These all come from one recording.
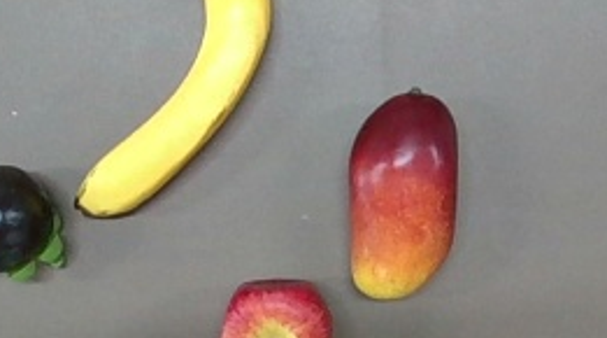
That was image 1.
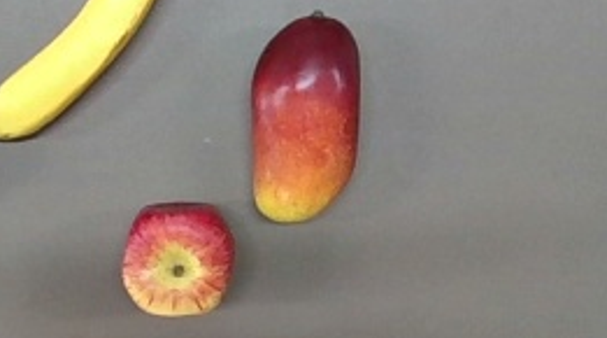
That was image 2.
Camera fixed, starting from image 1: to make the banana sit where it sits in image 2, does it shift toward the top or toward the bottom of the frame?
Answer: Toward the top
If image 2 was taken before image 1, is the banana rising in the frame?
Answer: No
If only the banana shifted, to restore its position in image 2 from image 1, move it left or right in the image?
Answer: Left
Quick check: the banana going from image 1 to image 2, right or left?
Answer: Left
